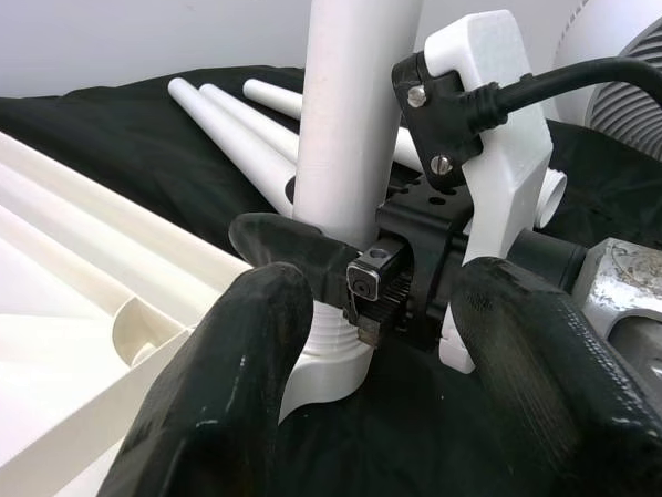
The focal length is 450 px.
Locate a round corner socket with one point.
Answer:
(151,330)

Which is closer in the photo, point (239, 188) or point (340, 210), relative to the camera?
point (340, 210)

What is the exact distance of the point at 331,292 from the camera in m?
0.16

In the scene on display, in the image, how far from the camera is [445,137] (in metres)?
0.13

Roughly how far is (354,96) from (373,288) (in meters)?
0.07

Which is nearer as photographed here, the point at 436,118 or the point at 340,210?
the point at 436,118

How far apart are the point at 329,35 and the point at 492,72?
0.06 m

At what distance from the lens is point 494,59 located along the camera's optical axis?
123 millimetres

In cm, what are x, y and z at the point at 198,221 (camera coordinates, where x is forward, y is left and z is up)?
(29.8, 8.6, 1.7)

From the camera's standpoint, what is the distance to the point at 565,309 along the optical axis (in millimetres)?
67

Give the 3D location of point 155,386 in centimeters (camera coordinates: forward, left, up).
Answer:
(6.5, 2.5, -2.0)

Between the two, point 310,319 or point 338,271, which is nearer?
point 310,319

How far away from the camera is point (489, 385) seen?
81 millimetres

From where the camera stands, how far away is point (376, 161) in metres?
0.17

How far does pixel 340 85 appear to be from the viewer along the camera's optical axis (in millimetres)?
152

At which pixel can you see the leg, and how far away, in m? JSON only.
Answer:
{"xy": [329, 354], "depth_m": 0.193}

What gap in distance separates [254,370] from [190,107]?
0.45 metres

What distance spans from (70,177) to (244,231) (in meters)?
0.16

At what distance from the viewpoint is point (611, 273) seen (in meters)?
0.13
